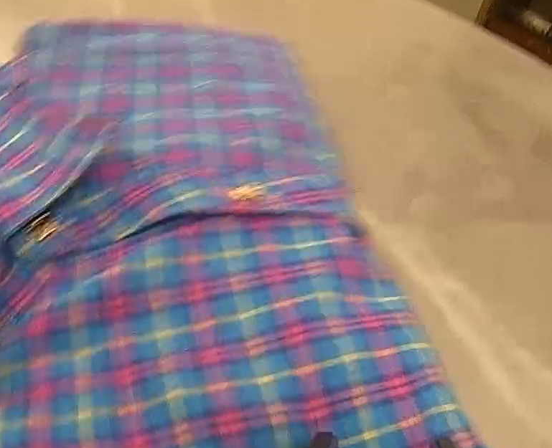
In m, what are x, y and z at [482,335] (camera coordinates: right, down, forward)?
(0.099, 0.052, 0.241)

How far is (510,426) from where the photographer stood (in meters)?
0.206

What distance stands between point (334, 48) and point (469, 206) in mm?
211

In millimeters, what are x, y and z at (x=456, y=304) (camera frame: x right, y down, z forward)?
(89, 39, 253)

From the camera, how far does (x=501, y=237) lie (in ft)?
0.966

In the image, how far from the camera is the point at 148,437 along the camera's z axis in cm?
17.5

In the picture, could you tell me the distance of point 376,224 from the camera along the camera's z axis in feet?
0.933

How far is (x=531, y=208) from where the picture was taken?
0.321 m

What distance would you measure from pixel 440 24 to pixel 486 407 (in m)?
0.478

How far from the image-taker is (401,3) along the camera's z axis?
1.971 feet

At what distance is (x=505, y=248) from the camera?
0.288 meters

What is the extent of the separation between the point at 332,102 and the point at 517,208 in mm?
146

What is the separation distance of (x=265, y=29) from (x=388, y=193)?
237mm

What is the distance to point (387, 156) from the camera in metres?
0.334

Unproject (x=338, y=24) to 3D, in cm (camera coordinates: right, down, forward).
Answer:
(5.3, -19.7, 50.0)

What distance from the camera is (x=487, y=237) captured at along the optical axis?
0.293 m

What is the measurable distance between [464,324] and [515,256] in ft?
0.220
